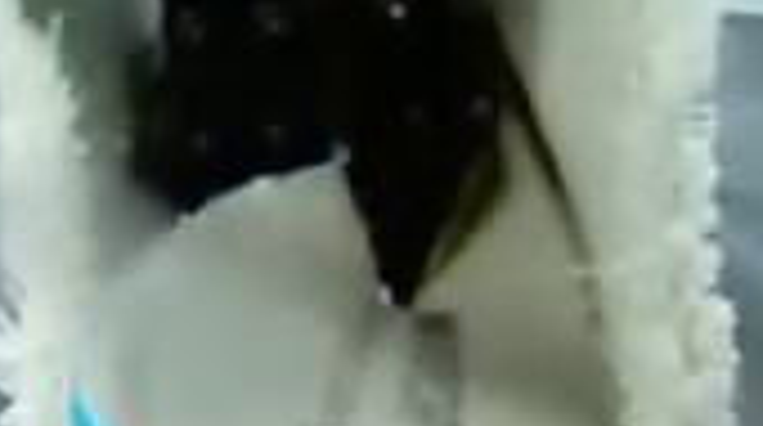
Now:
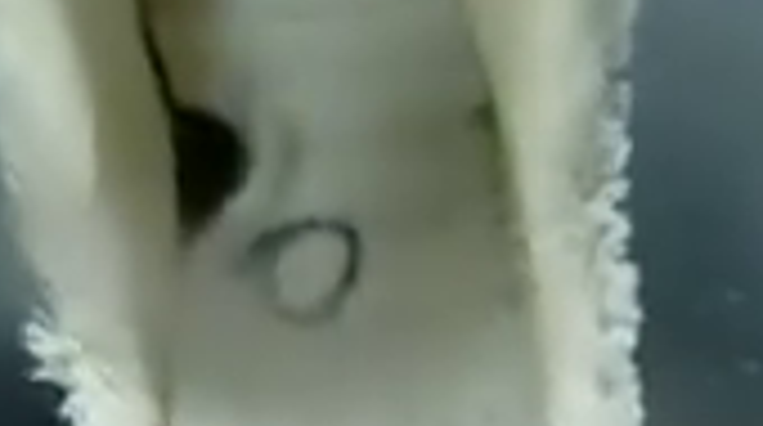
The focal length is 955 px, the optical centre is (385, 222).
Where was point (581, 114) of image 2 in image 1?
[658, 130]
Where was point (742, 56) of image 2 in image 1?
out of view
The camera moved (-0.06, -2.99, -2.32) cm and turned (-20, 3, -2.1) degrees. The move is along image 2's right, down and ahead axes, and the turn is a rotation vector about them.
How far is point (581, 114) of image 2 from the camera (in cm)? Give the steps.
In image 1: (658, 130)
Lens distortion: too large to triangulate
Depth ≈ 11.4 cm
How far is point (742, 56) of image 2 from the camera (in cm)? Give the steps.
In image 1: out of view, so can't triangulate
Depth ≈ 23.6 cm
